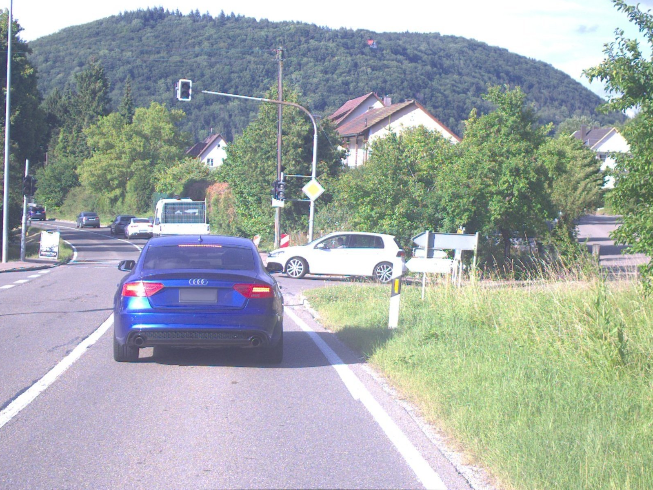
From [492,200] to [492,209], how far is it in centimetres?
149

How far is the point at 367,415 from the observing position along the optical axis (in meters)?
11.2

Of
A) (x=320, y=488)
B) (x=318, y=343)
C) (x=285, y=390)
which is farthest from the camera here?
(x=318, y=343)

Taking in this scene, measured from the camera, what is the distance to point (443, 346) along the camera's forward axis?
15.0m

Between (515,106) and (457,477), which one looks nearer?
(457,477)

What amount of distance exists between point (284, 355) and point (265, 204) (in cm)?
6081

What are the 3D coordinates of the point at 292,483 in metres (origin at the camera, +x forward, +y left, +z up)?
(8.19, 0.20, -1.38)

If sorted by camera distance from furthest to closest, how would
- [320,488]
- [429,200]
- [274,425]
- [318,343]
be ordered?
[429,200] → [318,343] → [274,425] → [320,488]

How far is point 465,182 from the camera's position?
4548 cm

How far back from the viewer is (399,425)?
35.2ft

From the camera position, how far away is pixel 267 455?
9226mm

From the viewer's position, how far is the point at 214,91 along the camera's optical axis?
49.1 m

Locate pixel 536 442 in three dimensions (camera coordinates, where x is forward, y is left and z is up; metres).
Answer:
(8.66, -1.29, -1.21)

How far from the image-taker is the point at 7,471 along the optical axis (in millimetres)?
8436

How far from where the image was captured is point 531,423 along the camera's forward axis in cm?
959

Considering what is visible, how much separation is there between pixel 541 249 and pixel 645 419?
39.2 m

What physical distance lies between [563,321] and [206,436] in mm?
8496

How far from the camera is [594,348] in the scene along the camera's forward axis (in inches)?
537

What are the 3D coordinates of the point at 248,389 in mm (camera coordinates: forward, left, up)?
(12885, 719, -1324)

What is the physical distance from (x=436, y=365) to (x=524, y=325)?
11.6 feet

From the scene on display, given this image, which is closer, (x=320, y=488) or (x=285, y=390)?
(x=320, y=488)

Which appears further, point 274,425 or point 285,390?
point 285,390

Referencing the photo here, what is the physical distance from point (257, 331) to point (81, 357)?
2471mm
